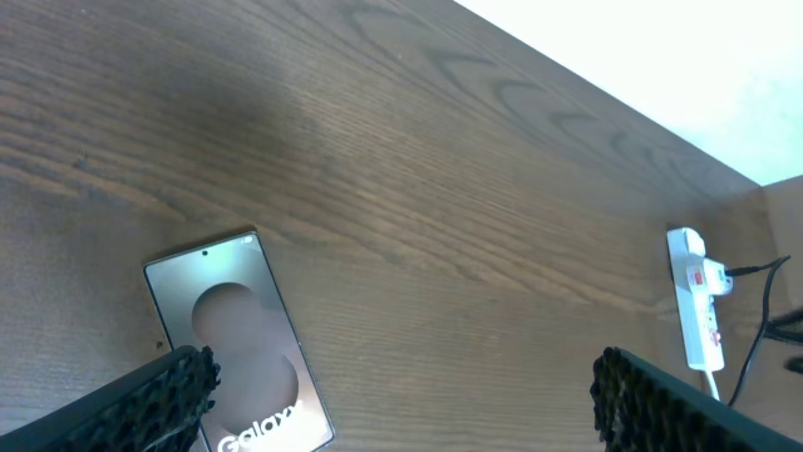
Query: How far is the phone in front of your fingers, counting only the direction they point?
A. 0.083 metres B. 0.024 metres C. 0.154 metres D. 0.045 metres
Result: C
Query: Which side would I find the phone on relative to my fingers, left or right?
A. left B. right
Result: A
